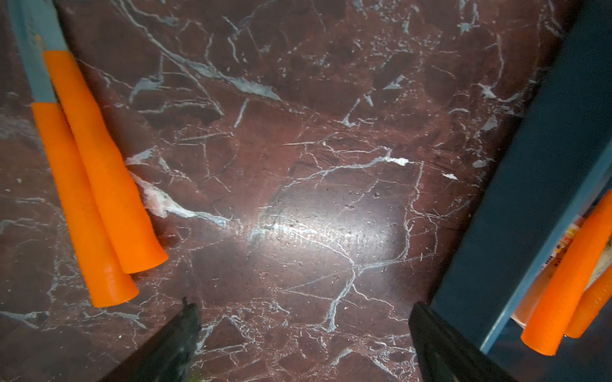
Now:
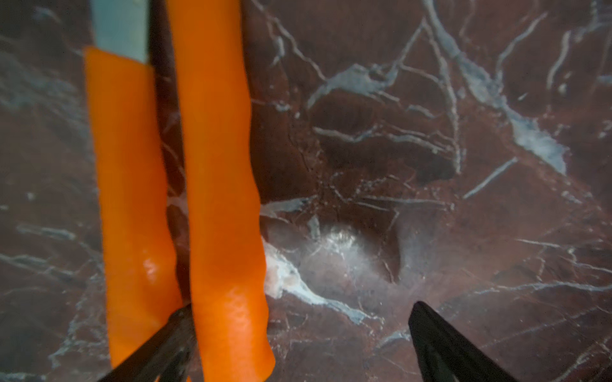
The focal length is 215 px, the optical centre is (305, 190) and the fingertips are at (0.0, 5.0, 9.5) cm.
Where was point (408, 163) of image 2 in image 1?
[193, 116]
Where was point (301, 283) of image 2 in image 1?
[174, 203]
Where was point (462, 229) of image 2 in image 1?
[246, 145]
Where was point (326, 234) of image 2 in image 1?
[172, 167]
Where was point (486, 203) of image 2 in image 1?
[250, 127]
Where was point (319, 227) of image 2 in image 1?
[166, 163]
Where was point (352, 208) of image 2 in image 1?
[178, 148]
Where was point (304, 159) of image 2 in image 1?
[141, 128]
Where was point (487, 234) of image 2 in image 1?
[264, 145]
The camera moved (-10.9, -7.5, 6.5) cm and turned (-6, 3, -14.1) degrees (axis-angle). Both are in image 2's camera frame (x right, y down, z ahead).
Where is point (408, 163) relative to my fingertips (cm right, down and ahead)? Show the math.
Same point in image 1: (193, 116)
Lens distortion: small
With the camera's turn undone = (193, 116) rotated by (6, -3, 14.1) degrees = (198, 58)
Shift in x = 198 - 408 = -210 px
Pixels from centre = 198 - 305 = -107 px
Depth = (focal length * move right - pixels from centre * move ahead) / shift = (215 * (-10.9) - (-107) * 6.5) / (-210) = (-2343.5 - (-695.5)) / (-210) = -1648 / (-210) = 7.8 cm
Right of the camera = (x - centre x) * depth / focal length = (408 - 305) * 7.8 / 215 = 3.7 cm
Down from the camera = (y - centre y) * depth / focal length = (163 - 190) * 7.8 / 215 = -1.0 cm
Offset = (right, down, depth) - fingertips = (3.7, -1.0, 7.8) - (0.0, 5.0, 9.5) = (3.7, -6.0, -1.7) cm
Between the fingers? no
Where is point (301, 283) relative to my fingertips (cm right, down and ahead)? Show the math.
Same point in image 1: (174, 203)
Lens distortion: small
With the camera's turn undone = (174, 203) rotated by (6, -3, 14.1) degrees = (161, 146)
Shift in x = 161 - 301 = -140 px
Pixels from centre = 161 - 305 = -144 px
Depth = (focal length * move right - pixels from centre * move ahead) / shift = (215 * (-10.9) - (-144) * 6.5) / (-140) = (-2343.5 - (-936)) / (-140) = -1407.5 / (-140) = 10.1 cm
Right of the camera ~ -0.2 cm
Down from the camera ~ 4.1 cm
Offset = (right, down, depth) - fingertips = (-0.2, 4.1, 10.1) - (0.0, 5.0, 9.5) = (-0.2, -0.9, 0.6) cm
Between the fingers? maybe
